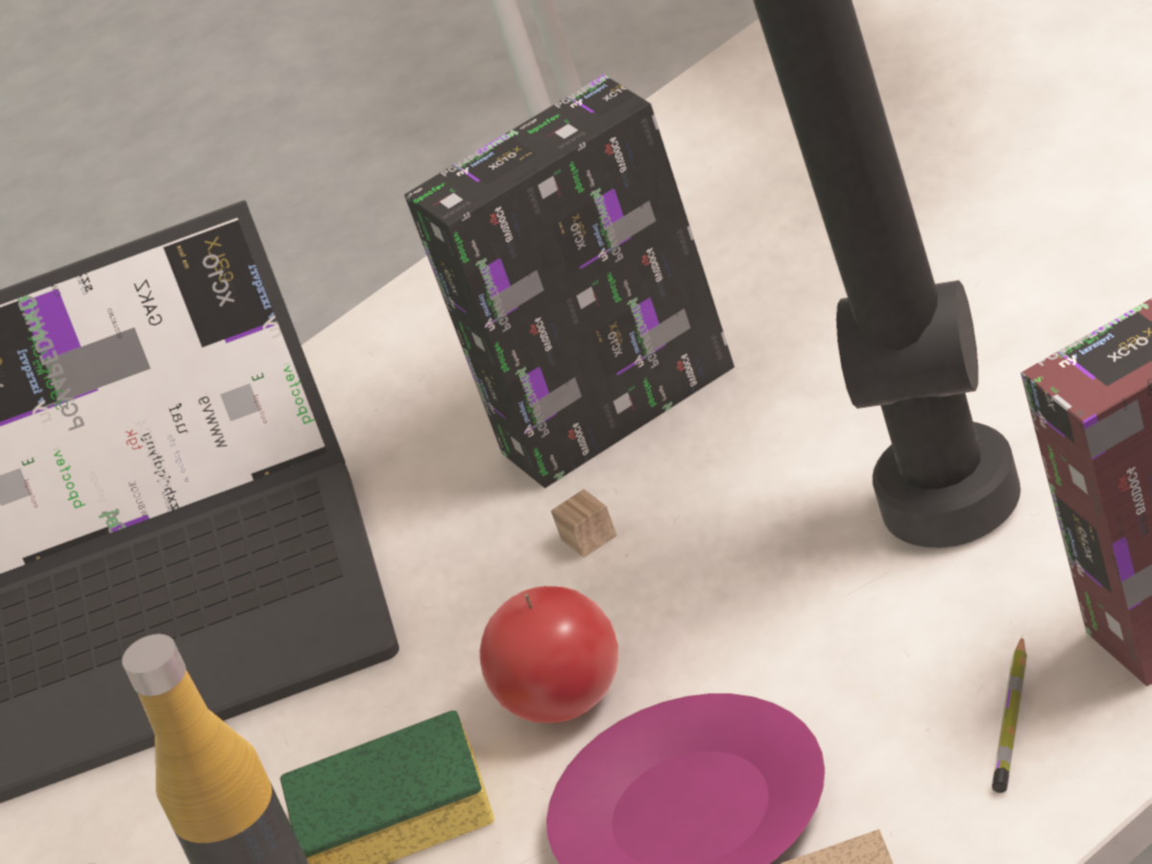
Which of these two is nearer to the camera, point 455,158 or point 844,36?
point 844,36

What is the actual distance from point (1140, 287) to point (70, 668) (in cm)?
73.6

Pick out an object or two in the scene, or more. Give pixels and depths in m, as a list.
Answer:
- box [572, 278]: 2.172 m
- bottle [206, 769]: 1.860 m

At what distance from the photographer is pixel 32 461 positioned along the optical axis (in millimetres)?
2279

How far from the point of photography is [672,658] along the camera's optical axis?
2.069 meters

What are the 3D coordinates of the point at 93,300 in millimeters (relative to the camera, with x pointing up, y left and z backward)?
(87, 319, -2263)

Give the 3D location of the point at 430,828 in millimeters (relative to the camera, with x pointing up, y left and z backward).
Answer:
(-230, 85, -1989)

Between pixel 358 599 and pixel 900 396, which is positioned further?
pixel 358 599

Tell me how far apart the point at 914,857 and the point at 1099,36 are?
0.799 metres

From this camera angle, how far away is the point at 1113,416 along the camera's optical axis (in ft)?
5.995

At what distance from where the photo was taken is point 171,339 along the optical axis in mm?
2271

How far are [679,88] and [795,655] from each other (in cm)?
65.5

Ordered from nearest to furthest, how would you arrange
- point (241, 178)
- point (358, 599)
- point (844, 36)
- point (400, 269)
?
point (844, 36), point (358, 599), point (400, 269), point (241, 178)

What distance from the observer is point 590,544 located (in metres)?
2.164

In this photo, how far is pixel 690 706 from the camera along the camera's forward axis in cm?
200.9

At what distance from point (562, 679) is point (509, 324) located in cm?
26.6

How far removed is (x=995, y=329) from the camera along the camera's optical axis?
223.0 cm

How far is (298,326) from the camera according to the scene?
161.63 inches
